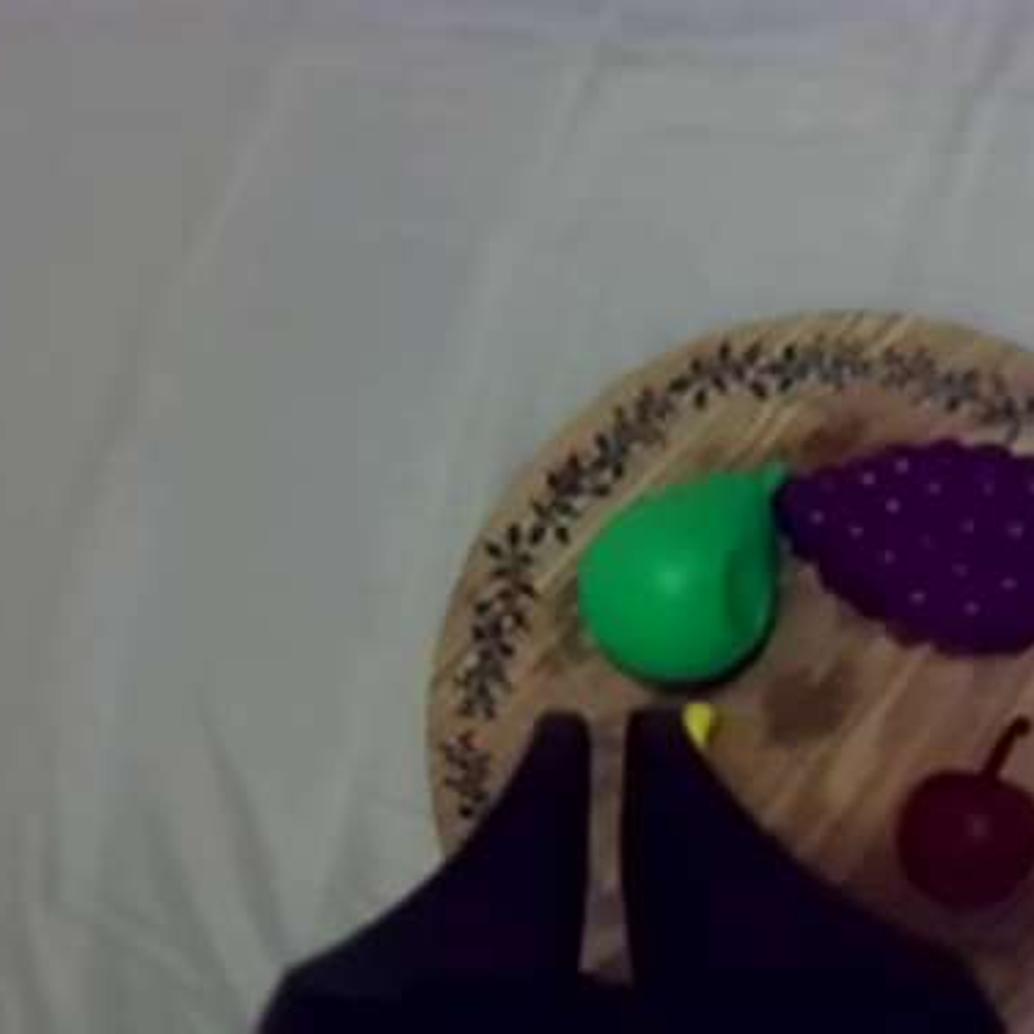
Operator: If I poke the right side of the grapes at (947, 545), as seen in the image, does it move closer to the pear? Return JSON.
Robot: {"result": "yes"}
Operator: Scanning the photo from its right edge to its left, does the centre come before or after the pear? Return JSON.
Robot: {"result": "after"}
